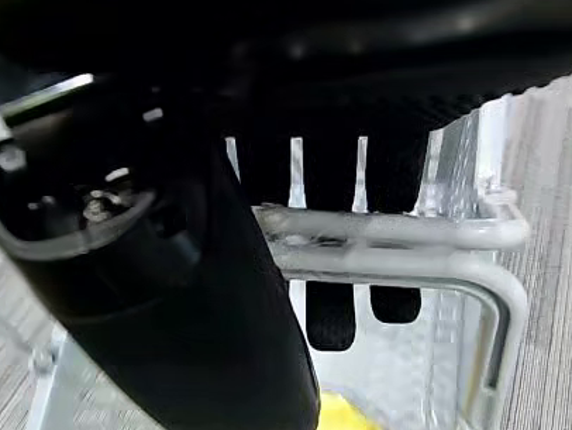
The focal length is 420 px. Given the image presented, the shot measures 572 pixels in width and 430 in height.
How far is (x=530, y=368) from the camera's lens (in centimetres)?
58.4

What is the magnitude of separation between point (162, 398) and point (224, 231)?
3.3 centimetres

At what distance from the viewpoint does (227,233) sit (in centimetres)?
6.2

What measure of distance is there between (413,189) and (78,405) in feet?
0.83

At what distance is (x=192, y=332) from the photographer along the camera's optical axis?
0.206ft

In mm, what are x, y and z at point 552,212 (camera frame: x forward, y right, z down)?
(748, 474, -4)

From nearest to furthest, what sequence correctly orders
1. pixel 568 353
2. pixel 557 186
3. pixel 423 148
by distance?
pixel 423 148, pixel 568 353, pixel 557 186

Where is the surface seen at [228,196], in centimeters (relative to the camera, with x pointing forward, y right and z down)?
(6.3, -0.8, -0.3)

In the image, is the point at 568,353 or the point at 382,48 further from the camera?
the point at 568,353

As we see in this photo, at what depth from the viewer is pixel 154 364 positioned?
0.07 metres

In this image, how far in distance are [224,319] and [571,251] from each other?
2.624 feet

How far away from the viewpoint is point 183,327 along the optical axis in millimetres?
62

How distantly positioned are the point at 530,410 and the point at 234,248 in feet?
2.13

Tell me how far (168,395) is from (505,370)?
0.370ft

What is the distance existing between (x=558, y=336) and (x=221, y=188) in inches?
28.05

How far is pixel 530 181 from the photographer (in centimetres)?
79.3

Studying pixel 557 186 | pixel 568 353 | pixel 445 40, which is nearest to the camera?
pixel 445 40

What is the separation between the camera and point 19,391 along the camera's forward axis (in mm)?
625

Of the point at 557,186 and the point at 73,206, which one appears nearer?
the point at 73,206

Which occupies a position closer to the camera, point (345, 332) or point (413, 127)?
point (413, 127)

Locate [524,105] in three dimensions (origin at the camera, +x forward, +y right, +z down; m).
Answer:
(0.916, 0.503, -0.228)

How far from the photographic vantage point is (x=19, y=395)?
620mm

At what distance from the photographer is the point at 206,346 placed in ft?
0.21
